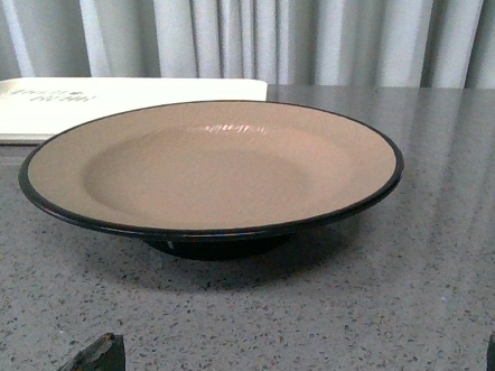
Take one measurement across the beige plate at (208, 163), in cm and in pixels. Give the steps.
Actual size ≈ 20.6 cm
Edges: (19, 180), (400, 180)
Size in the image = 400 - 19 = 381 px
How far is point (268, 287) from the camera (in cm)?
23.3
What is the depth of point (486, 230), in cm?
28.8
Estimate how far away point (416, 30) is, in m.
0.640
